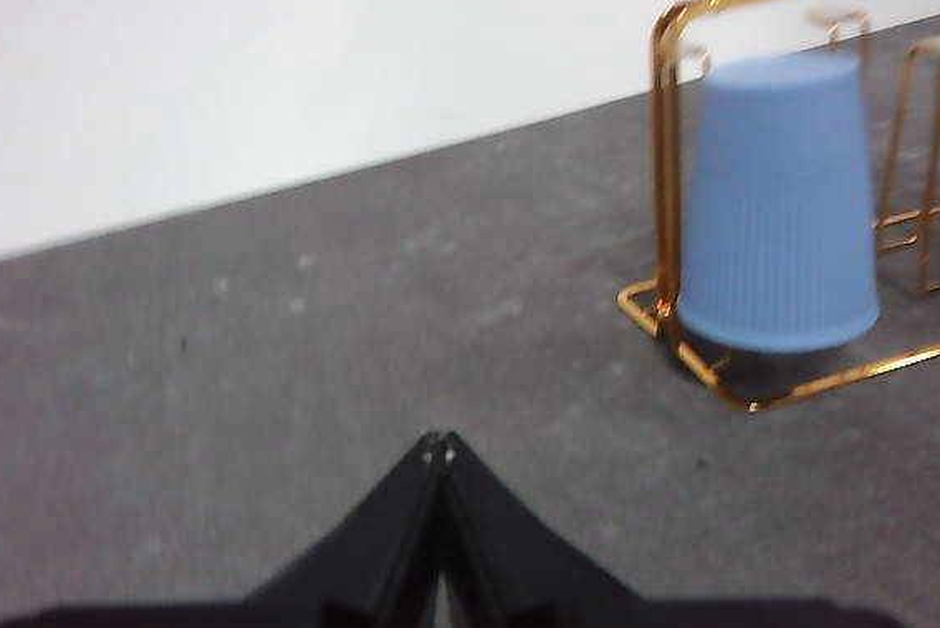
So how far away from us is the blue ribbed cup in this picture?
~293 mm
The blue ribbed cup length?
~117 mm
